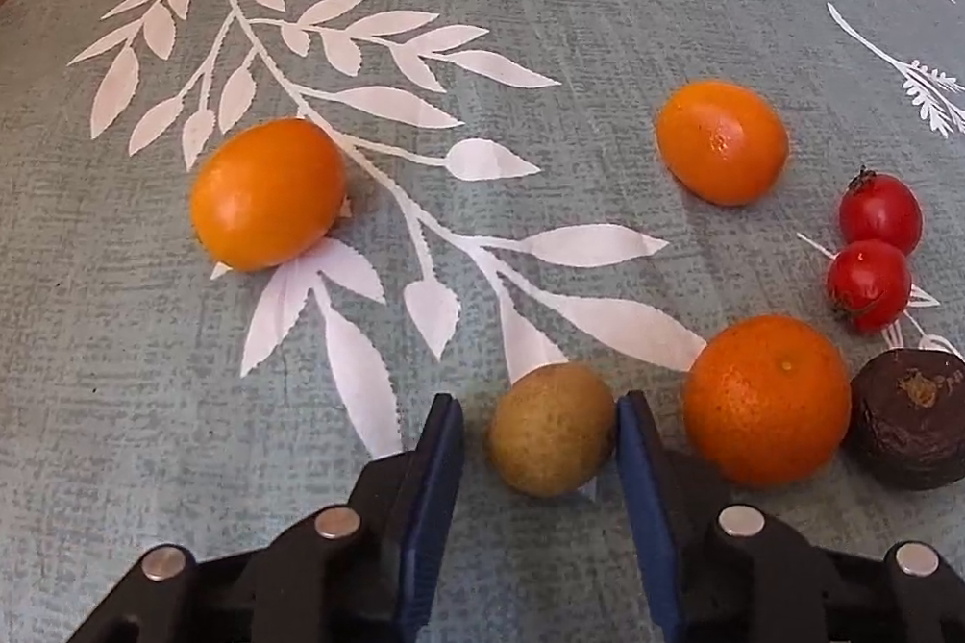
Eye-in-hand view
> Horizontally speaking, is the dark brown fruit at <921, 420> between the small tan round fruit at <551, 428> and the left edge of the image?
no
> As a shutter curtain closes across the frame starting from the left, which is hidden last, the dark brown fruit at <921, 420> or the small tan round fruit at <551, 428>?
the dark brown fruit
